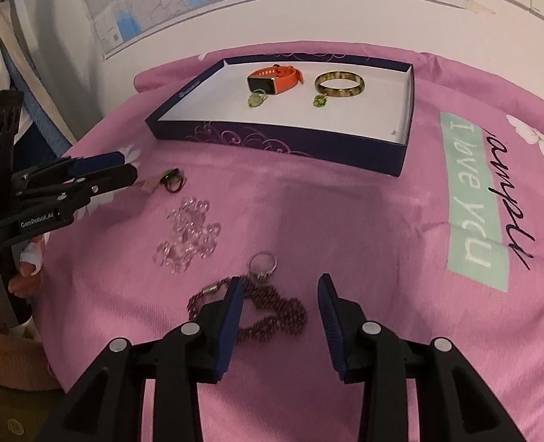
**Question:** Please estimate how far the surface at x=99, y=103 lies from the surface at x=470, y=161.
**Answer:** about 1.164 m

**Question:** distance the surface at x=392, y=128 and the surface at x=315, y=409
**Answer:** about 0.232 m

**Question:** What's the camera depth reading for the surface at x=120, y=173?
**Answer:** about 0.165 m

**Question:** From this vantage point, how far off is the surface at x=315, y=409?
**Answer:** about 0.091 m

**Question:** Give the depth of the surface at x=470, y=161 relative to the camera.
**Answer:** about 0.163 m

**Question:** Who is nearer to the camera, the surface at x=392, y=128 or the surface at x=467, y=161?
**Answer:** the surface at x=467, y=161

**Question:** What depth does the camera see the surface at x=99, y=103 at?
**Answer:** about 0.750 m

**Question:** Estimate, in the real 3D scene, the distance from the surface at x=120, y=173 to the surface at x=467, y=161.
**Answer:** about 0.295 m

